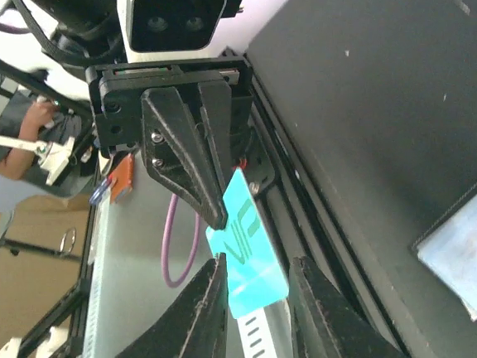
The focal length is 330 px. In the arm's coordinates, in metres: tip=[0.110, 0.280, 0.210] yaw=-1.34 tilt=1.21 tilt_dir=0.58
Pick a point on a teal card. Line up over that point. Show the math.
Teal card: at (257, 277)
Spot straight below the gripper: (459, 340)
Offset right in the picture ≈ -0.024 m
Offset up in the picture ≈ 0.009 m
Picture right, in the arm's axes = (cos(yaw), sin(yaw)) = (cos(-1.34), sin(-1.34)) = (0.229, -0.973)
Picture up, in the arm's axes = (-sin(yaw), cos(yaw)) = (0.973, 0.229)
Move = offset right × picture right + offset up × picture up = -0.024 × (0.229, -0.973) + 0.009 × (0.973, 0.229) = (0.003, 0.025) m
New position = tip + move = (0.110, 0.280) + (0.003, 0.025) = (0.113, 0.305) m
Distance to move = √(0.003² + 0.025²) = 0.025 m
Lined up before the move (within 0.02 m)? 0.025 ≥ 0.02, so no
